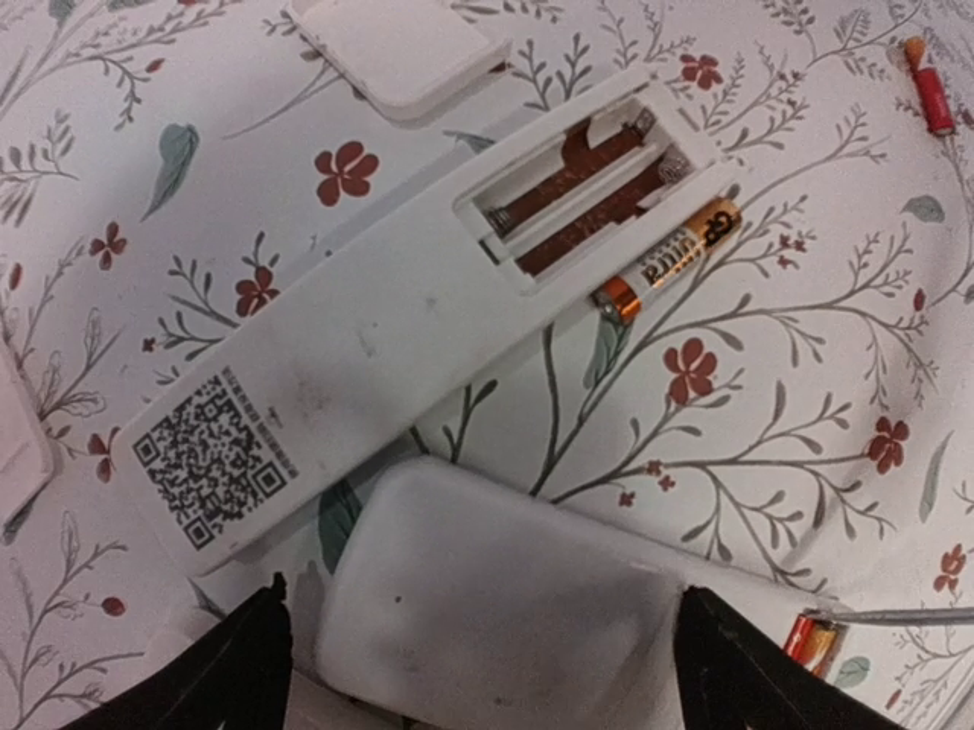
* **the battery seen at column 620, row 297 left/right from fingers:** right: 0.029 metres
* **remaining stroke from the jaw tips to the battery seen at column 620, row 297:** 0.041 metres
* **Fingers up or down in cam image for the battery seen at column 620, row 297:** up
